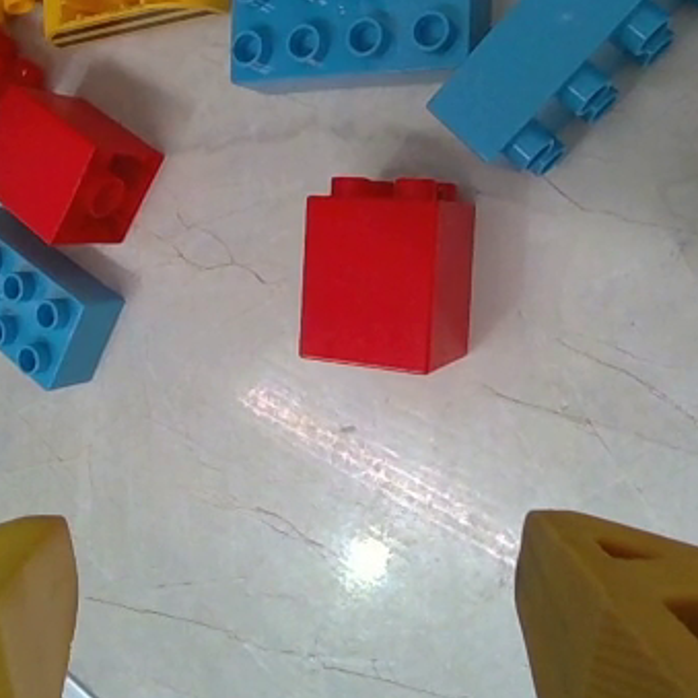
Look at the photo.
Q1. A graduated filter darkens the photo progressively toward its bottom edge. Which of the small blue brick near (x=394, y=9) or the red four-stud plastic brick near (x=388, y=246) gets darkened more?
A1. the red four-stud plastic brick

Q2. If this photo were flipped upside down, would the red four-stud plastic brick near (x=388, y=246) appear above the small blue brick near (x=394, y=9)?
A2. yes

